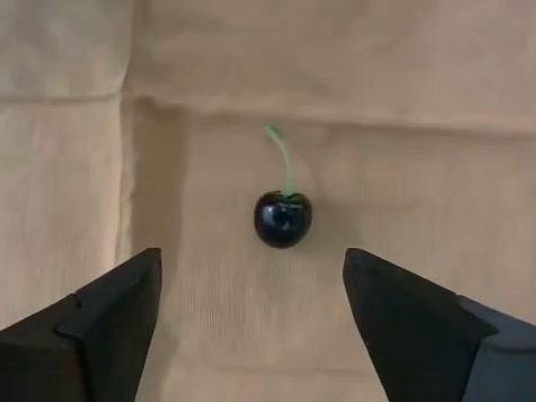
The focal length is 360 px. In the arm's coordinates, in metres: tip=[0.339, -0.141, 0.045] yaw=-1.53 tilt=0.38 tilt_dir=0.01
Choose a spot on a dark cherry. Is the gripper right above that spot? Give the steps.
Dark cherry: pixel (284, 212)
Where the gripper would land: (249, 251)
Gap right in the image ≈ 0.014 m
Gap up in the image ≈ 0.016 m
Image right, in the arm's axes = (cos(yaw), sin(yaw)) = (cos(-1.53), sin(-1.53)) = (0.041, -0.999)
Image up, in the arm's axes = (-sin(yaw), cos(yaw)) = (0.999, 0.041)
Move = gap right × image right + gap up × image up = 0.014 × (0.041, -0.999) + 0.016 × (0.999, 0.041) = (0.017, -0.013) m
New position = tip + move = (0.339, -0.141) + (0.017, -0.013) = (0.356, -0.154) m
Length of the move = √(0.017² + (-0.013)²) = 0.021 m
Lined up (within 0.02 m)? 0.021 ≥ 0.02, so no
